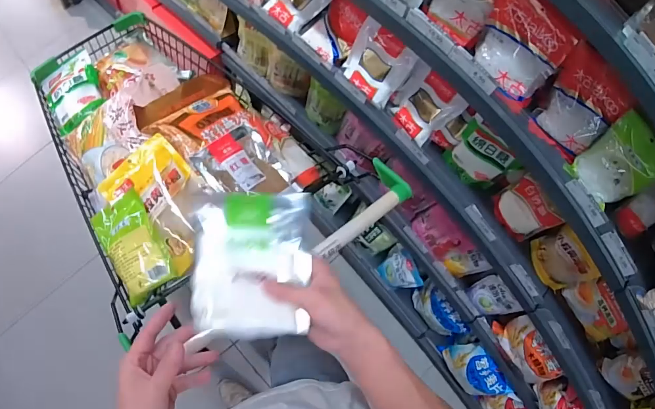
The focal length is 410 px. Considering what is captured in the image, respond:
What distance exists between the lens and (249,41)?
1209 millimetres

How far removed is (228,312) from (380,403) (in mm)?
200

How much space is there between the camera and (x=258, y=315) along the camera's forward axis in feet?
1.41

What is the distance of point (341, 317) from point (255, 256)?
0.12m

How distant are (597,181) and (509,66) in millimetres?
267

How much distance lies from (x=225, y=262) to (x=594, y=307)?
92.7 centimetres

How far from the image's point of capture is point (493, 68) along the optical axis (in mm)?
654

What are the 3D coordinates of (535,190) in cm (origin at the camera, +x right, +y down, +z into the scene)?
(47.8, -4.0, 83.6)

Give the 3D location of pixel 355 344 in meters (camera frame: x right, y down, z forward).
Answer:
(0.035, 0.152, 0.429)

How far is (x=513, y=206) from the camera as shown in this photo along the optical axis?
0.89m

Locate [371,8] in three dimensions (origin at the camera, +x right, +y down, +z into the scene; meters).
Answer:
(0.106, -0.390, 0.747)

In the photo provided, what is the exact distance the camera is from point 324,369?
0.63 m

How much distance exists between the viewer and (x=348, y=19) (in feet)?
3.12

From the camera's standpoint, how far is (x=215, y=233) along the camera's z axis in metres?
0.45

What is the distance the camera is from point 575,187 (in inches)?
24.97

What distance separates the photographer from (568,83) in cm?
60.8

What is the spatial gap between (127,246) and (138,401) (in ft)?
1.21
